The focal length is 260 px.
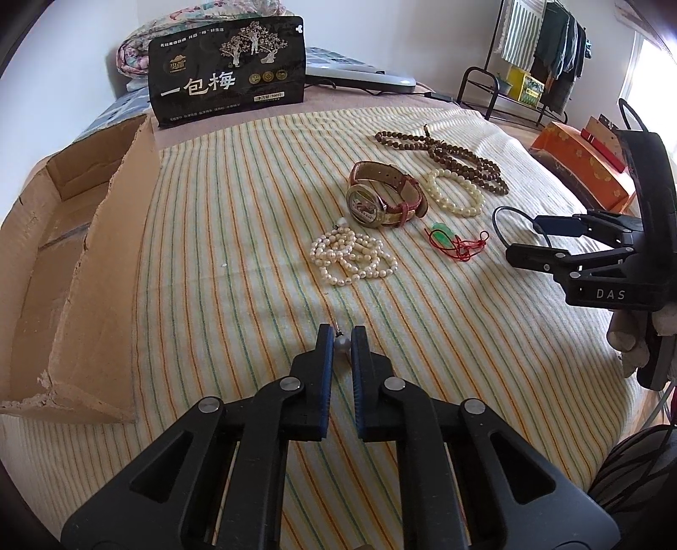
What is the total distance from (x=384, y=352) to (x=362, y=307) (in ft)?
0.091

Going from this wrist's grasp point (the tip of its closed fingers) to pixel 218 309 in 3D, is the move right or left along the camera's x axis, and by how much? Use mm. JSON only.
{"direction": "left", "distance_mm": 66}

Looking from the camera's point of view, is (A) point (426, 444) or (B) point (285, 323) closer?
(A) point (426, 444)

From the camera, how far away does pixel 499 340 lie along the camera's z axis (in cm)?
13.4

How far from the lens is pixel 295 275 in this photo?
0.490ft

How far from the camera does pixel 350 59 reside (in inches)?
32.73

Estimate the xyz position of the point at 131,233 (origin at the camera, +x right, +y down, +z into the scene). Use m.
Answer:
(-0.138, -0.023, 0.132)

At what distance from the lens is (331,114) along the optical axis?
0.300 meters

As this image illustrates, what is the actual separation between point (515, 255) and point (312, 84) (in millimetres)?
456

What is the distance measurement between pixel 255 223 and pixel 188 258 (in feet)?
0.170

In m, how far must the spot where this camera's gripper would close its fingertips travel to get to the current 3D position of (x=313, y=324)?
0.014

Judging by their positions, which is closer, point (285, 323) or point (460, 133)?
point (285, 323)

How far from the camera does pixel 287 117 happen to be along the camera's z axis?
281mm

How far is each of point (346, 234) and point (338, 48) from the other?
1725mm

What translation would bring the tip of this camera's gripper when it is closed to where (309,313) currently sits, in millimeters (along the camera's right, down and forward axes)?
(-16, -10, 5)

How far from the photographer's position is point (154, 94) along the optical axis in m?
0.235

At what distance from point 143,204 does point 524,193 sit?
0.393 meters

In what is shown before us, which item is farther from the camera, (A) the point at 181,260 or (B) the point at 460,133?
(B) the point at 460,133

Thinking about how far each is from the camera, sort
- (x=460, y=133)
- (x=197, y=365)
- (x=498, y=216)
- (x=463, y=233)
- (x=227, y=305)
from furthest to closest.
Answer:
(x=460, y=133)
(x=498, y=216)
(x=463, y=233)
(x=227, y=305)
(x=197, y=365)

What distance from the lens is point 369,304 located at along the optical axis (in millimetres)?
143

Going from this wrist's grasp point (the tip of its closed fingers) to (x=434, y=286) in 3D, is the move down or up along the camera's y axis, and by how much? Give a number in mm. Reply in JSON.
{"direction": "up", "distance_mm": 23}

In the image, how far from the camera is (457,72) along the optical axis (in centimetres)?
153.3

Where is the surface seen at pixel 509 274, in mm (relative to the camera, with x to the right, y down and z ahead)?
(129, 6, 168)

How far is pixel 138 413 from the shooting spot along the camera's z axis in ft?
0.289

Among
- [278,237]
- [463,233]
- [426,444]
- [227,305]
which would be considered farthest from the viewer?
[463,233]

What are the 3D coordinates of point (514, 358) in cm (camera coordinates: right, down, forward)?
(10.8, 5.6, 12.7)

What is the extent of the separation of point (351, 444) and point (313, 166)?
0.691 feet
